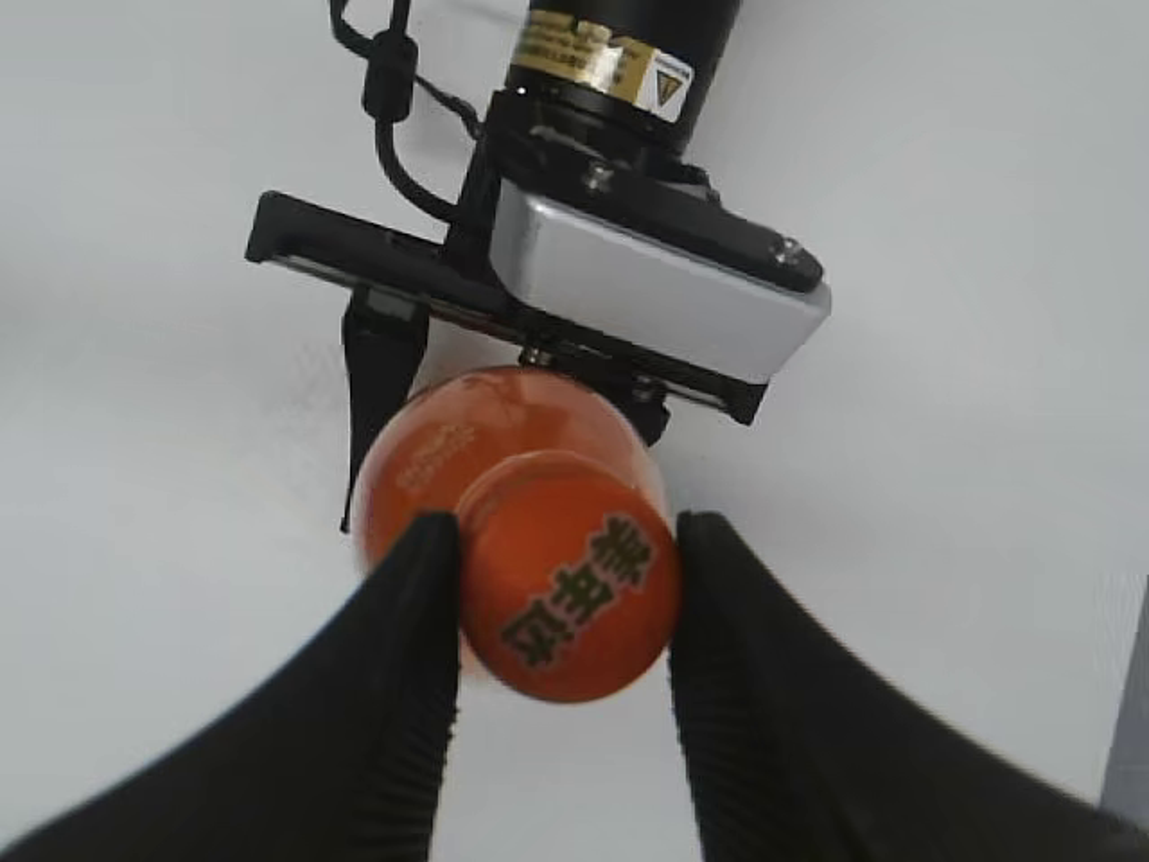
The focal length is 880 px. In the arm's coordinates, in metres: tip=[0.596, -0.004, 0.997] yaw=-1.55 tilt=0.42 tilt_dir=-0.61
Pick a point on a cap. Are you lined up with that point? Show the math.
Cap: at (570, 602)
Going straight down, the gripper lands at: (569, 586)
Offset right in the picture ≈ -0.004 m
Offset up in the picture ≈ 0.002 m
Picture right, in the arm's axes = (cos(yaw), sin(yaw)) = (cos(-1.55), sin(-1.55)) = (0.021, -1.000)
Picture up, in the arm's axes = (-sin(yaw), cos(yaw)) = (1.000, 0.021)
Move = offset right × picture right + offset up × picture up = -0.004 × (0.021, -1.000) + 0.002 × (1.000, 0.021) = (0.002, 0.004) m
Goal = tip + move = (0.596, -0.004) + (0.002, 0.004) = (0.598, 0.000) m
Distance to move = √(0.002² + 0.004²) = 0.004 m
Lined up (within 0.02 m)? 0.004 < 0.02, so yes
